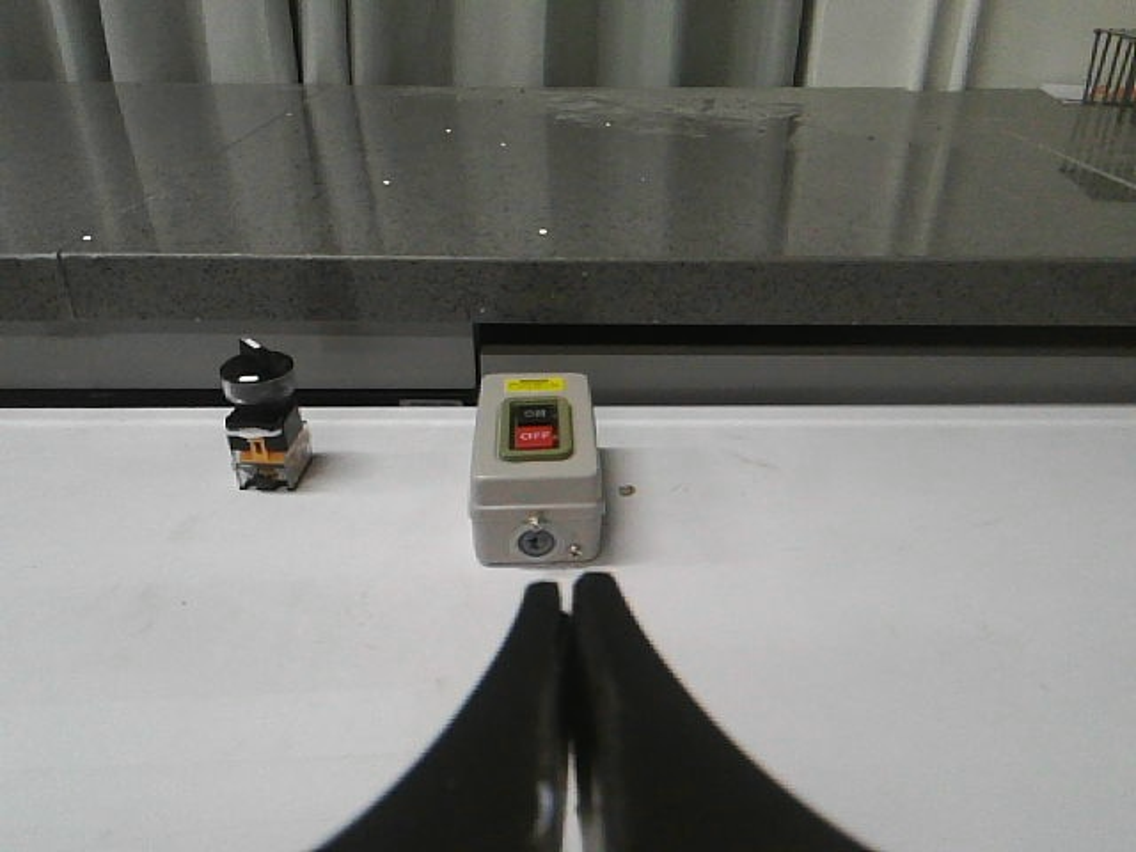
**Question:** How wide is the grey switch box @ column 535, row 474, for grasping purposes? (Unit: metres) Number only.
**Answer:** 0.055

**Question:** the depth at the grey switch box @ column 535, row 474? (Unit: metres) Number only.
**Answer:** 0.375

